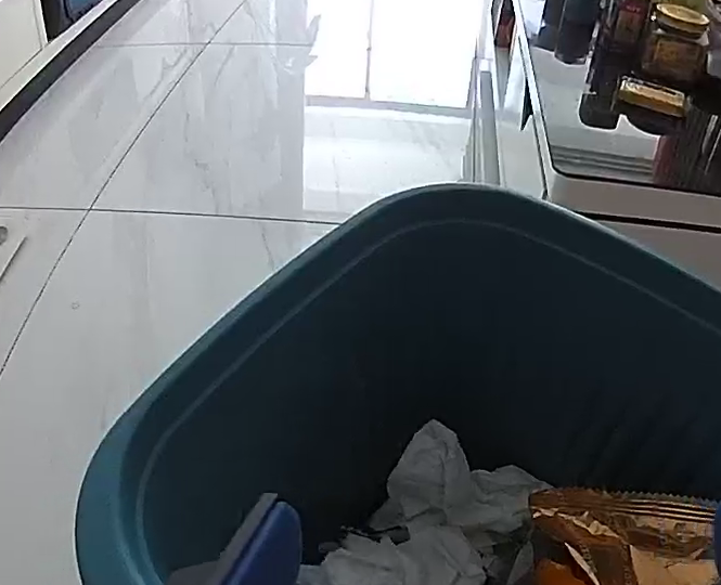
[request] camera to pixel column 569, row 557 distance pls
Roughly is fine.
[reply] 23 centimeters
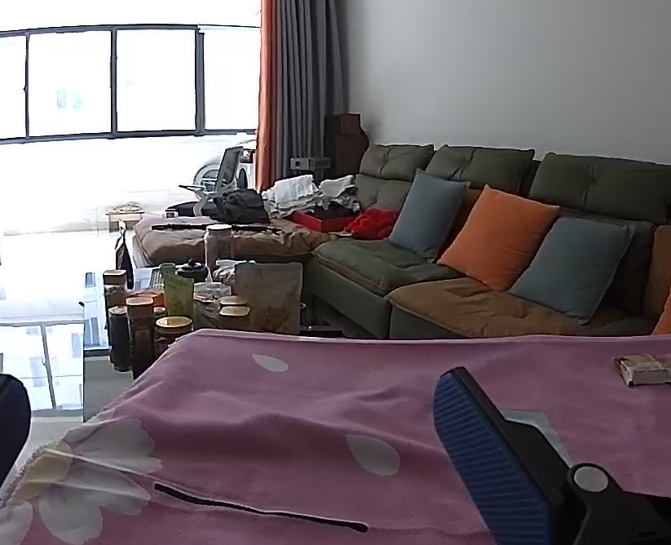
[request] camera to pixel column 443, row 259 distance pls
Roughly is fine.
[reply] 211 centimeters
